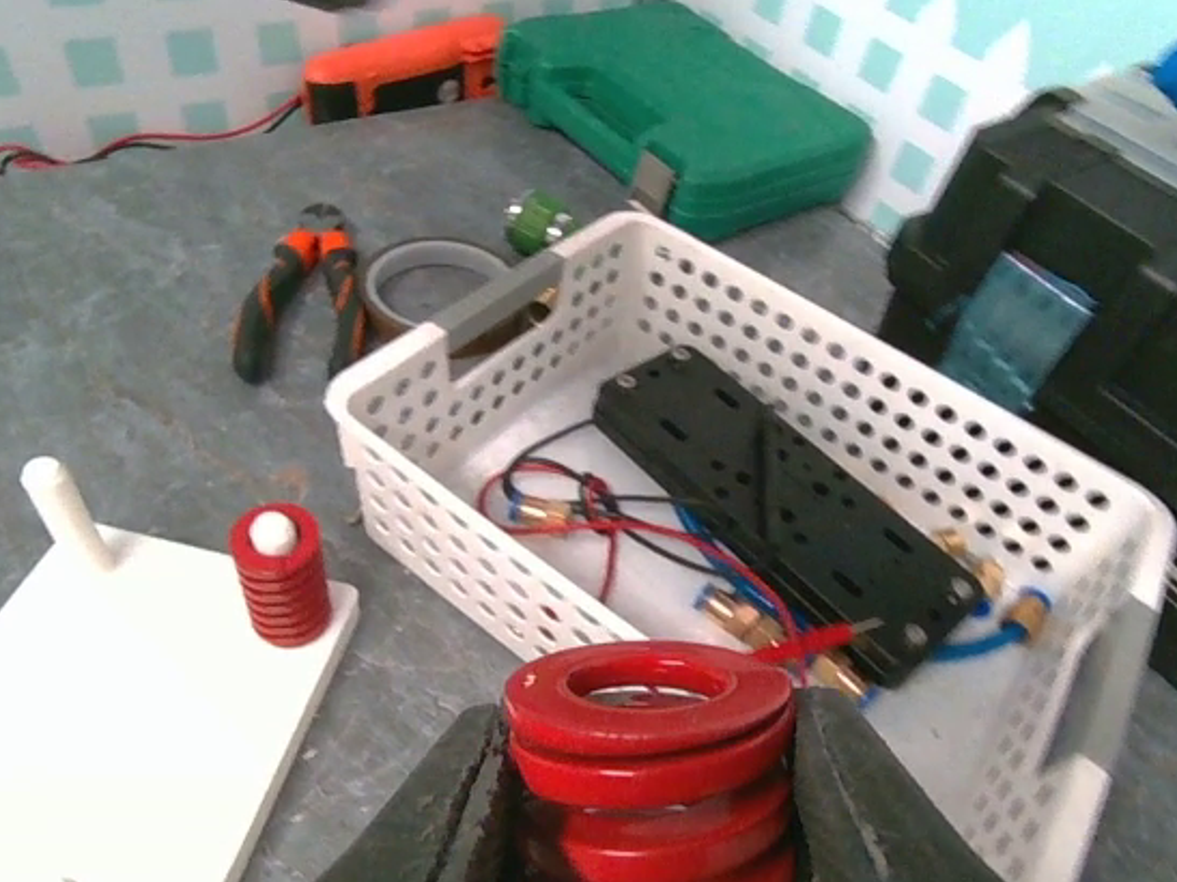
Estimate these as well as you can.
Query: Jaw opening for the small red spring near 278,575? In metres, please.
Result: 0.028 metres
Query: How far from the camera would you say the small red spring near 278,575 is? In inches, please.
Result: 11.4 inches
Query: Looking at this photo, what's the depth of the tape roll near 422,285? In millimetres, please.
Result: 501 millimetres
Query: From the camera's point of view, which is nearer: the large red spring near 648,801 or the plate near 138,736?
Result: the large red spring
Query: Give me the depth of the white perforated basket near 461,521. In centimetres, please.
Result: 30.3 centimetres
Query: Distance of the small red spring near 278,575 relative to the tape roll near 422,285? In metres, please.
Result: 0.255 metres
